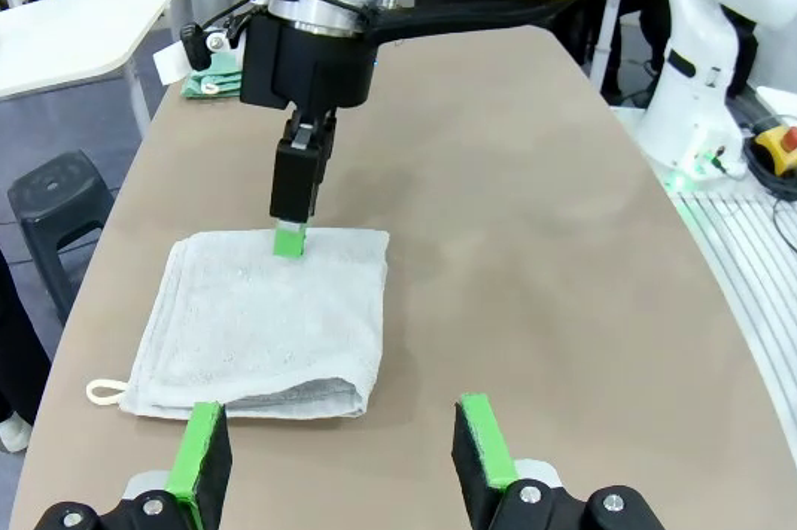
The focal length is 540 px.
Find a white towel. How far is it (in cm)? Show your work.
Position in the image: (264, 334)
Edges: (148, 323), (382, 323)
Size in pixels = 382 - 148 = 234 px
Physical size ≈ 19.1 cm
Distance = focal length * physical size / size in pixels = 540 * 19.1 / 234 = 44.1 cm
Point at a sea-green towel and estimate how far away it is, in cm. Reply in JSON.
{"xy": [218, 81], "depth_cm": 67.5}
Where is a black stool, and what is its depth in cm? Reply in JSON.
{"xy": [63, 200], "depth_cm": 130.1}
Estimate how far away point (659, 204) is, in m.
0.503
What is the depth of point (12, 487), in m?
1.190
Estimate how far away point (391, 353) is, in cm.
40.2
